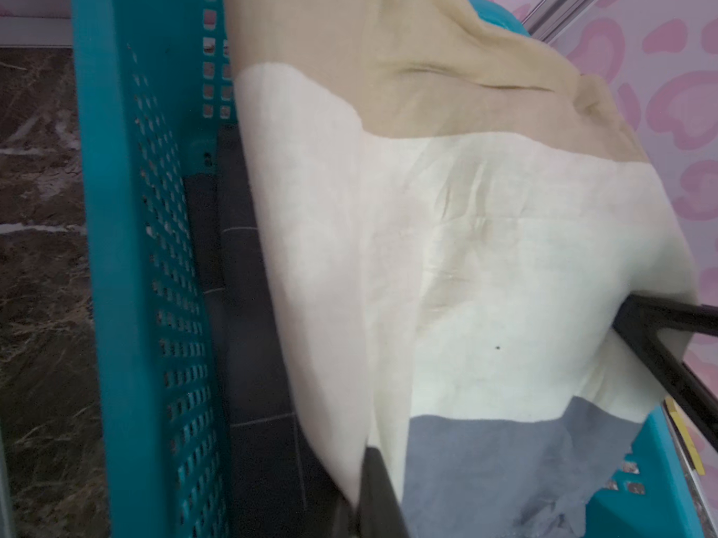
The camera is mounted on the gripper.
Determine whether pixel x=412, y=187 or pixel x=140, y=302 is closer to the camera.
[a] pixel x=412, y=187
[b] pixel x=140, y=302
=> [b]
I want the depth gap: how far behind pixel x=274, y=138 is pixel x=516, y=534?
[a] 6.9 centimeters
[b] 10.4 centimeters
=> [b]
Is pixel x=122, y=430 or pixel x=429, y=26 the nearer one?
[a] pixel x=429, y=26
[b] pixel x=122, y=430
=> [b]
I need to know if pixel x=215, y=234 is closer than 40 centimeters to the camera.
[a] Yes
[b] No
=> [a]
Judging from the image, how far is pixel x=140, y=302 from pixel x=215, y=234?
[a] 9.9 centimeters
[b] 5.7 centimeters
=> [a]
